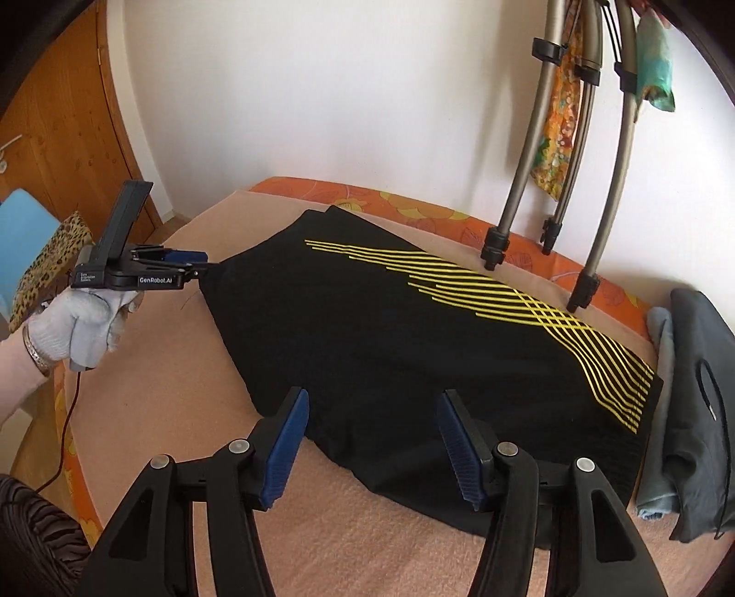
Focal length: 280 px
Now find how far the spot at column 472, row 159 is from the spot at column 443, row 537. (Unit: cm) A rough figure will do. 41 centimeters
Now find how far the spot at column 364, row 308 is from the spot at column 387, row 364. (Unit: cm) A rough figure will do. 6 centimeters
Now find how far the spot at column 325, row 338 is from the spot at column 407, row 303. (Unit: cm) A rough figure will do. 8 centimeters
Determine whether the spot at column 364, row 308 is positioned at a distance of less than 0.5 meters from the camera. yes
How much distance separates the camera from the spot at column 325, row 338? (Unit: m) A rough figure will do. 0.23 meters
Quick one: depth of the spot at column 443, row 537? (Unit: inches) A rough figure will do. 5 inches
